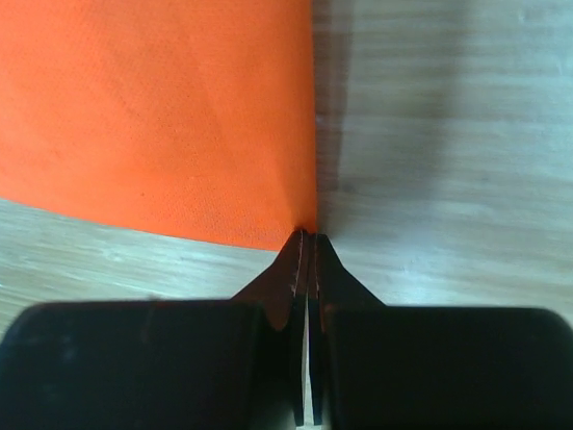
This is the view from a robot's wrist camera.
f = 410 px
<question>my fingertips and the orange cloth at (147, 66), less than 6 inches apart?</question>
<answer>Yes.</answer>
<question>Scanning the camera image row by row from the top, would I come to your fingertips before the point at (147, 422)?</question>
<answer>Yes.</answer>
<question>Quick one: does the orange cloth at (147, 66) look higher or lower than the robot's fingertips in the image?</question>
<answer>Higher.</answer>
